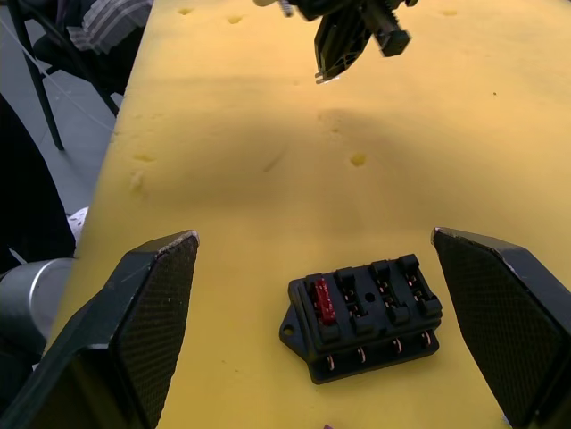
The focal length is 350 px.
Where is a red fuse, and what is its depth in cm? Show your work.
Pixel: (324, 301)
Edge pixels: (318, 280), (330, 324)
Size in the image = sqrt((330 - 318)^2 + (324 - 280)^2) = 46 px
Real size: about 2.0 cm
Depth = focal length * real size / size in the image = 350 * 2.0 / 46 = 15.2 cm
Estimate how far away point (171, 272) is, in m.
0.081
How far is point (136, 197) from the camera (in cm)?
22.1
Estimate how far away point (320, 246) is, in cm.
20.2
